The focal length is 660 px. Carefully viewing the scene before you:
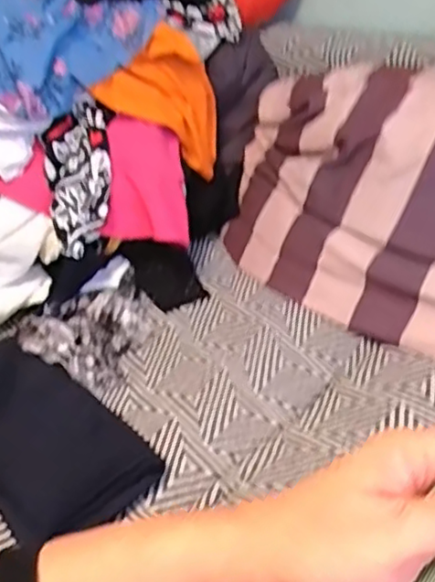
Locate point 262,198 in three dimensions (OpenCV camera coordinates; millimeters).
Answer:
(82, -168, 1197)

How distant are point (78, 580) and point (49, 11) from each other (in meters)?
0.925

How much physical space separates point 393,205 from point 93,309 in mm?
513

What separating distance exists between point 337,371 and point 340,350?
3.9cm

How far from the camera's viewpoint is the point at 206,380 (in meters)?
0.977

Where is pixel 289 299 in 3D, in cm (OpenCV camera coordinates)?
(11.7, 1.4, 107.9)

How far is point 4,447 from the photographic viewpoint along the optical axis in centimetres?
83.0

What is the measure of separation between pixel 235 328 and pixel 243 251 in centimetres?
19.6

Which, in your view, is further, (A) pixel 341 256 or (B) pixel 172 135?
(B) pixel 172 135

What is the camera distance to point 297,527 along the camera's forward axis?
280mm

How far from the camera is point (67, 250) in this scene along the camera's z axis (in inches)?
41.85

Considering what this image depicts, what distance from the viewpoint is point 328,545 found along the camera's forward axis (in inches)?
10.72

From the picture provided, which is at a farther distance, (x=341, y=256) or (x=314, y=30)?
(x=314, y=30)

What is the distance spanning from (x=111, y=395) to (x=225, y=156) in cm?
54.8

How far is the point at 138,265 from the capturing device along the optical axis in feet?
3.835

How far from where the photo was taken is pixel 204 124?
1.202 meters

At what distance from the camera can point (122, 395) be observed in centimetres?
98.2

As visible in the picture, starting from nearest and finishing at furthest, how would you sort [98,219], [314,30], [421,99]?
[421,99]
[98,219]
[314,30]

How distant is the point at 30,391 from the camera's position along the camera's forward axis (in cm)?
90.2

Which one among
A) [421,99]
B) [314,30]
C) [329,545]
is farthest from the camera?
[314,30]

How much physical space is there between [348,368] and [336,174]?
11.97 inches

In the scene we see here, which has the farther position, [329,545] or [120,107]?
[120,107]

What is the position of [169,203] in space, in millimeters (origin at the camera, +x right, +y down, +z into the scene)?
(-78, -143, 1091)
